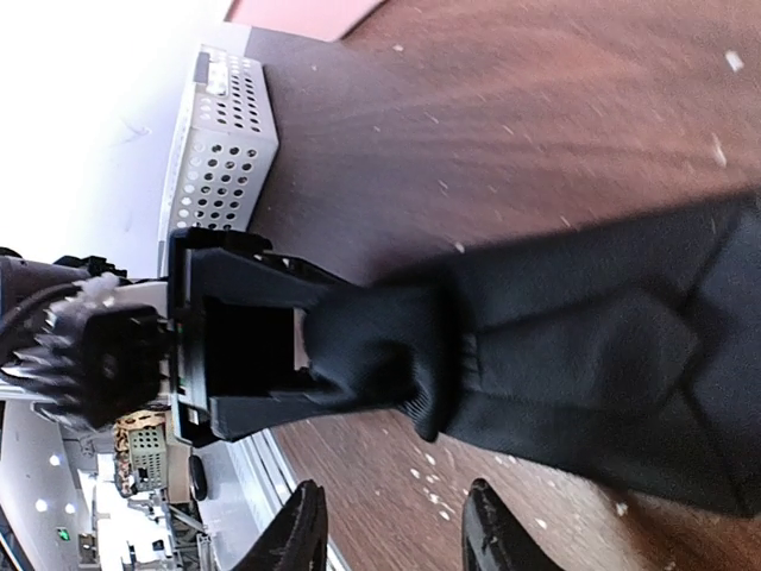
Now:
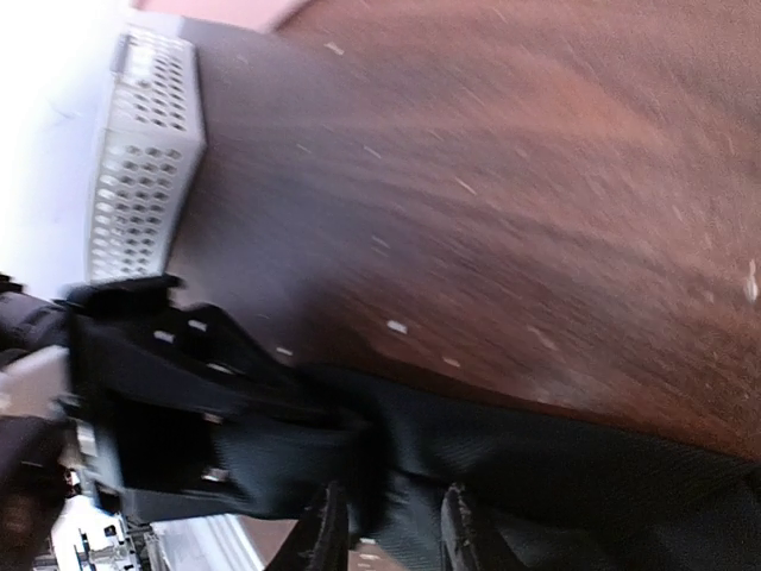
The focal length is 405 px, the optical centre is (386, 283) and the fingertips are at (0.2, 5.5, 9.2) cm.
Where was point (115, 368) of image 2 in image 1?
[212, 279]
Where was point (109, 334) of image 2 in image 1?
[208, 256]
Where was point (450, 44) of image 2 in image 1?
[487, 32]
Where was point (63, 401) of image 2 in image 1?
[162, 323]
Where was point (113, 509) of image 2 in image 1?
[194, 436]
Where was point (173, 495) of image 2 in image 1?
[256, 400]
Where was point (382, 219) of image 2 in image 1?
[444, 168]
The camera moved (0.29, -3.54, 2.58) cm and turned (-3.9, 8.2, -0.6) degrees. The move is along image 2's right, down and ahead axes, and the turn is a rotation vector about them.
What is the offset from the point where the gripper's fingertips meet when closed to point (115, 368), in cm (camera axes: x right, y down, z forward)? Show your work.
Same point in image 1: (212, 279)
Lens distortion: too large to triangulate
Depth by eye ~ 11.2 cm
Right of the camera ~ -9.0 cm
Down from the camera ~ 2.8 cm
Offset = (right, down, depth) - fingertips = (-9.0, 2.8, 11.2) - (0.2, 5.5, 9.2) = (-9.2, -2.7, 2.0) cm
Is that point where the fingertips would close? no
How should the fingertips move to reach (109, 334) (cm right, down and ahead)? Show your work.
Same point in image 1: (208, 256)
Lens distortion: too large to triangulate
Depth by eye ~ 11.2 cm
Right of the camera ~ -9.2 cm
Down from the camera ~ 1.7 cm
Offset = (right, down, depth) - fingertips = (-9.2, 1.7, 11.2) - (0.2, 5.5, 9.2) = (-9.4, -3.8, 2.0) cm
Is that point where the fingertips would close? no
